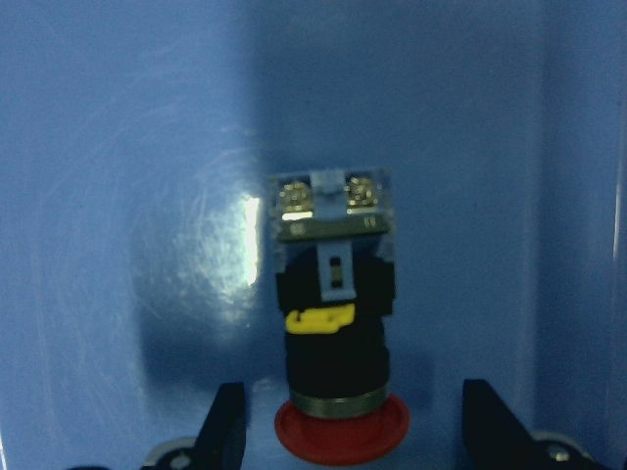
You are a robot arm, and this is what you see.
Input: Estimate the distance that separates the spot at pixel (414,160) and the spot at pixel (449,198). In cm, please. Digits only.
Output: 1.7
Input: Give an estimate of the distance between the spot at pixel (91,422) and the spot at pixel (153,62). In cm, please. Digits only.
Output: 11.6
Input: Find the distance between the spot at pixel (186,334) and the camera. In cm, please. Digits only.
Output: 14.6
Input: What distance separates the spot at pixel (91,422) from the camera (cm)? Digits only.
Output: 14.9
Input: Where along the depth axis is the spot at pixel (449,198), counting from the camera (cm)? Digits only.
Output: 14.5
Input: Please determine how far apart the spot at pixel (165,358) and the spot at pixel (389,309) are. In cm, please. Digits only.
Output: 7.7
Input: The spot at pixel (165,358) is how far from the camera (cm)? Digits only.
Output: 14.7
